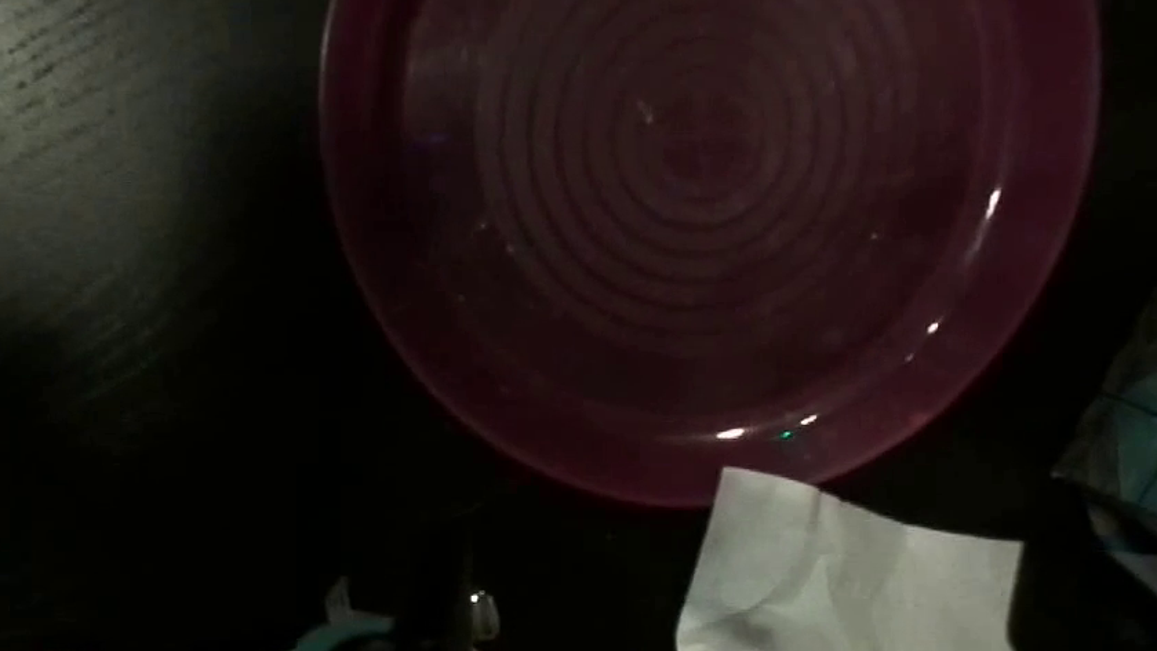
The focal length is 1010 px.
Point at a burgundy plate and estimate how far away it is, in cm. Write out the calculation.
Location: (708, 167)
Edges: (341, 231), (1068, 231)
Size in pixels = 1068 − 341 = 727 px
True size ≈ 17.6 cm
Depth = focal length × true size / size in pixels = 1010 × 17.6 / 727 = 24.5 cm
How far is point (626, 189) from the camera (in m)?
0.26
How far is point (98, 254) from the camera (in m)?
0.26
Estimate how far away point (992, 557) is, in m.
0.29
